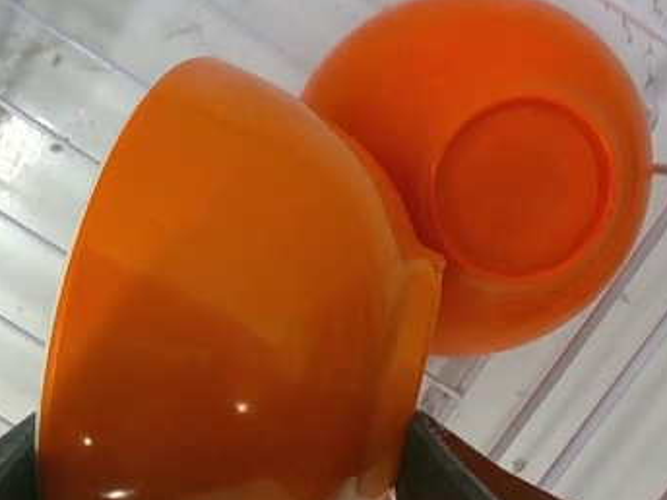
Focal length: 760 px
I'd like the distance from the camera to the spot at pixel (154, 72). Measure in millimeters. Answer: 258
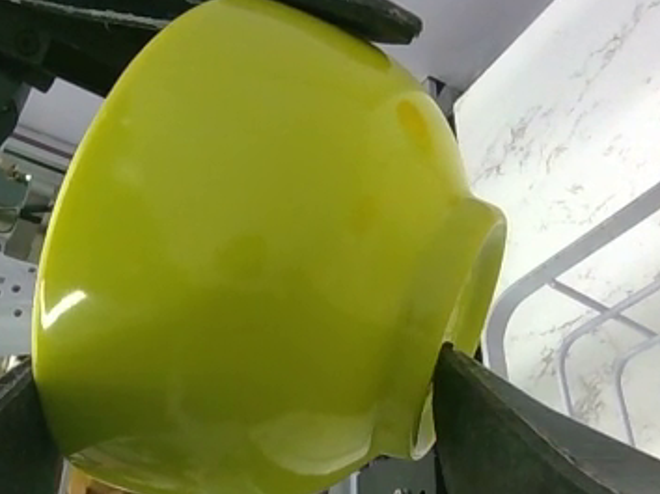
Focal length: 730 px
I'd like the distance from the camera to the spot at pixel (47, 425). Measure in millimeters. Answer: 122
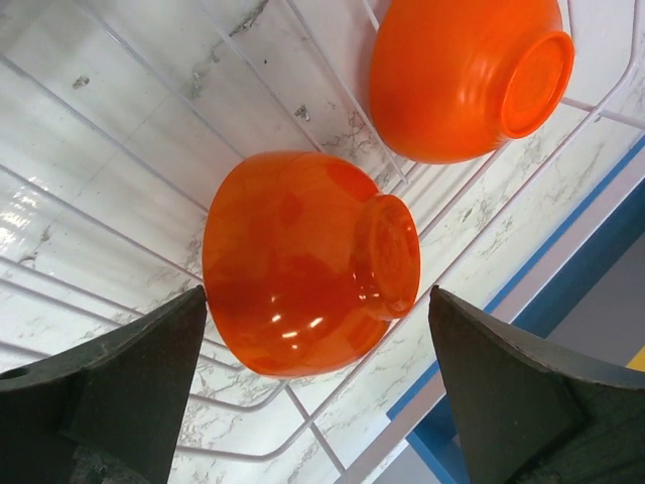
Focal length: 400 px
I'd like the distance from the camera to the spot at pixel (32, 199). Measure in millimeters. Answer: 167
